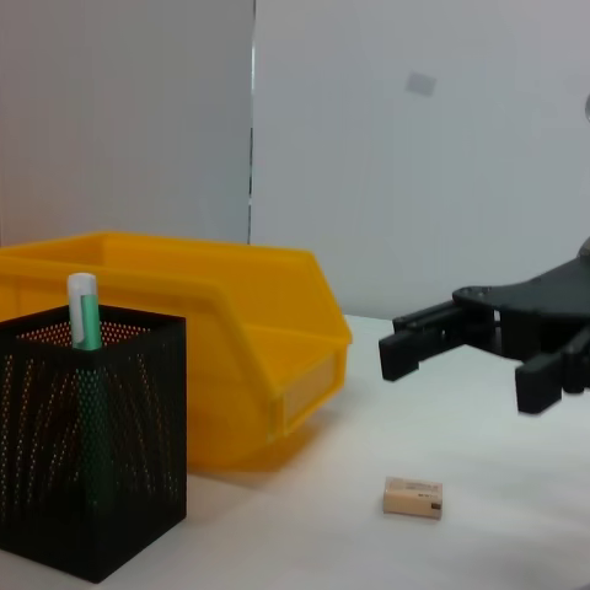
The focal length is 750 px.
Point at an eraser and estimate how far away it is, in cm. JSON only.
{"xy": [414, 498], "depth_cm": 40.9}
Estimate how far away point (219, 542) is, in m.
0.381
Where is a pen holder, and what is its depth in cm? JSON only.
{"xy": [85, 456], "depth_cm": 33.3}
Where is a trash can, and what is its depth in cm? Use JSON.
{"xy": [245, 346], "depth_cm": 42.2}
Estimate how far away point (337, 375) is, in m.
0.527
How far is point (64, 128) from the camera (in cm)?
59.7
